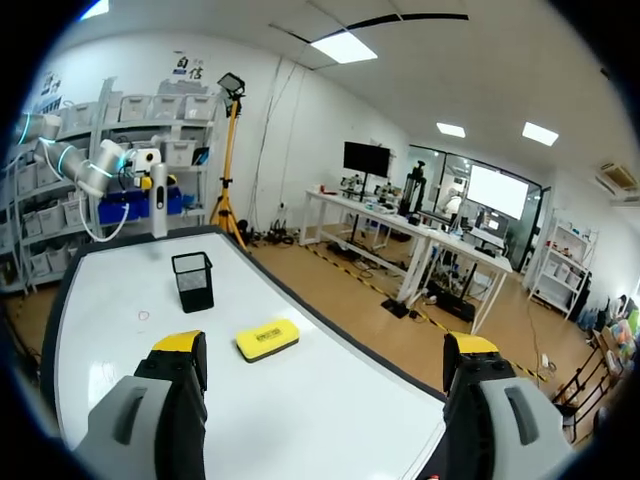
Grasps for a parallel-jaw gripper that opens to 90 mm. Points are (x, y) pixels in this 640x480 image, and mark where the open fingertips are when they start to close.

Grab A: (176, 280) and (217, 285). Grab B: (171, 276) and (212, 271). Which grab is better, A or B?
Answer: B

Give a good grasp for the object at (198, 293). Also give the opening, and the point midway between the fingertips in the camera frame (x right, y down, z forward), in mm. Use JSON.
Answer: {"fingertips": [[171, 278], [212, 270]], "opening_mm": 90, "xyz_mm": [-265, 59, 358]}

